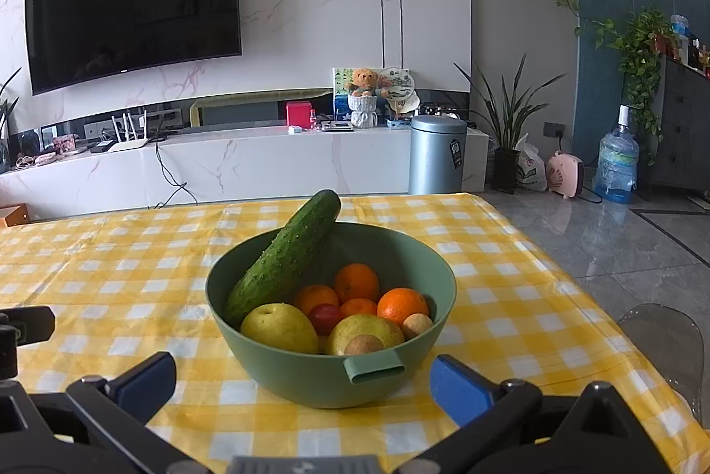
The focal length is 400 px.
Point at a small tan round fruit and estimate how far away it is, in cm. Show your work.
Position in the image: (364, 346)
Edges: (345, 347), (381, 341)
Apparent span = √((381 - 345)² + (347 - 341)²) = 36 px
Physical span ≈ 2.3 cm
Depth = focal length × physical span / apparent span = 400 × 2.3 / 36 = 25.6 cm
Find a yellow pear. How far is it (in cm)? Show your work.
Position in the image: (279, 329)
Edges: (244, 319), (316, 333)
Apparent span = √((316 - 244)² + (333 - 319)²) = 73 px
Physical span ≈ 5.4 cm
Depth = focal length × physical span / apparent span = 400 × 5.4 / 73 = 29.6 cm
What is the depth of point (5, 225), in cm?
167.4
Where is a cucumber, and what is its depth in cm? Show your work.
Position in the image: (283, 255)
Edges: (268, 247), (302, 274)
Apparent span = √((302 - 268)² + (274 - 247)²) = 43 px
Physical span ≈ 3.7 cm
Depth = focal length × physical span / apparent span = 400 × 3.7 / 43 = 34.4 cm
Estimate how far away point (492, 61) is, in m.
1.805
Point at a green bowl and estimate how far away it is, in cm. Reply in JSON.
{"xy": [332, 377], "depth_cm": 23.7}
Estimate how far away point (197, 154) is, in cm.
177.4
